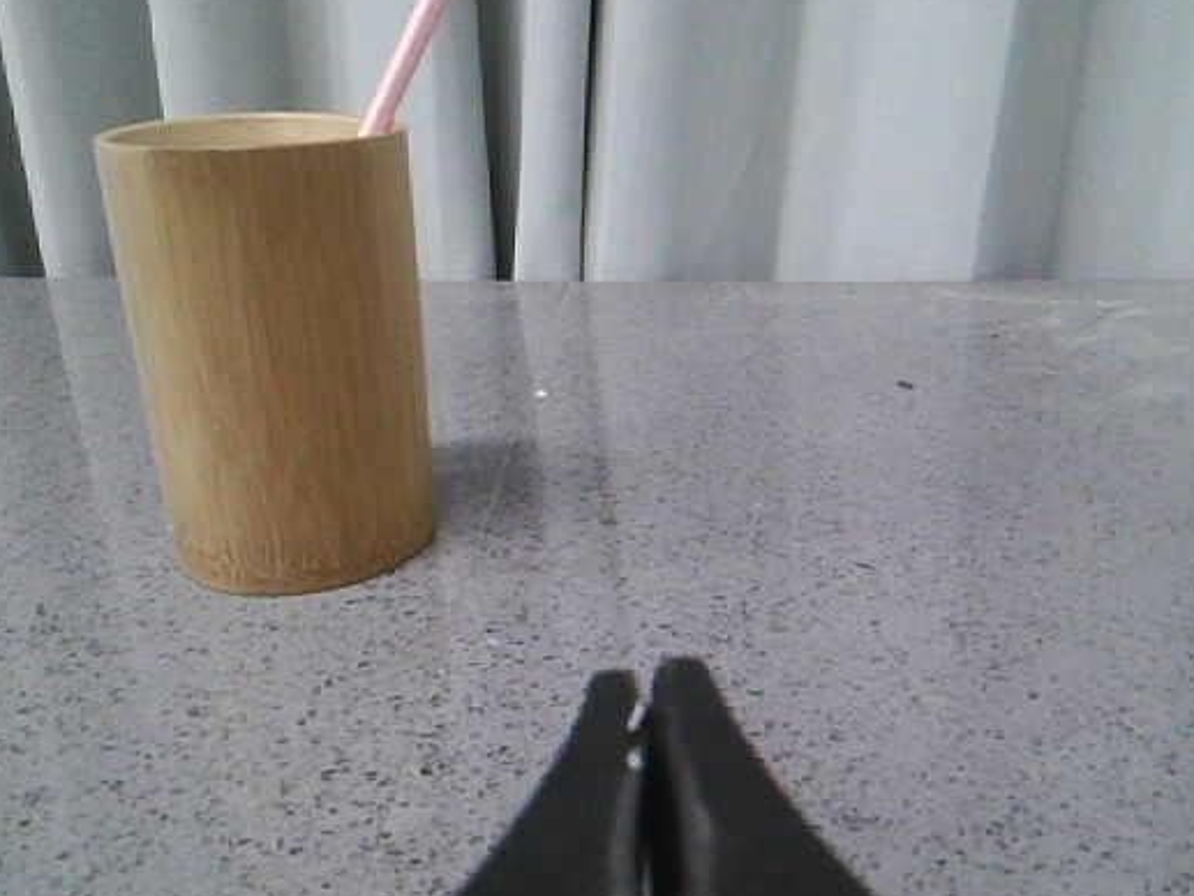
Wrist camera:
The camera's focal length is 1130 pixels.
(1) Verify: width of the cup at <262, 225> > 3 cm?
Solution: yes
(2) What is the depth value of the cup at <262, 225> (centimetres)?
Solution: 29.1
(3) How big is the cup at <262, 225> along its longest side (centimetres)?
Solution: 14.7
